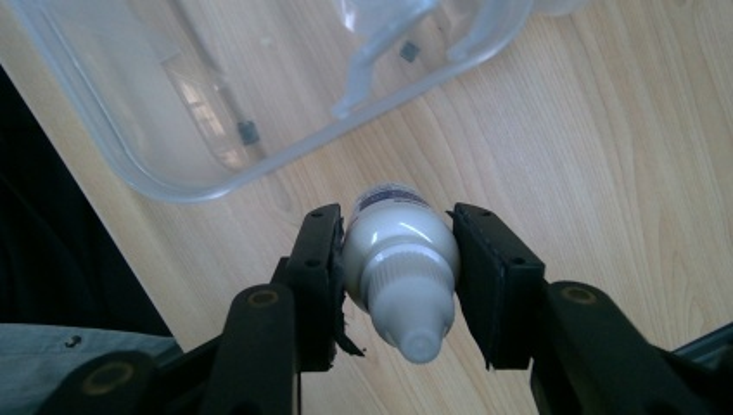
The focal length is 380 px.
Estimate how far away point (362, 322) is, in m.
0.271
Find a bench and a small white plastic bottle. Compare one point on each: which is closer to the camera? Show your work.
Bench: pixel (560, 137), depth ≈ 26.0 cm
Small white plastic bottle: pixel (398, 260), depth ≈ 7.7 cm
Depths: 7.7 < 26.0
Answer: small white plastic bottle
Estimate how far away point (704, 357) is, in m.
0.289
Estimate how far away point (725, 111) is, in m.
0.263
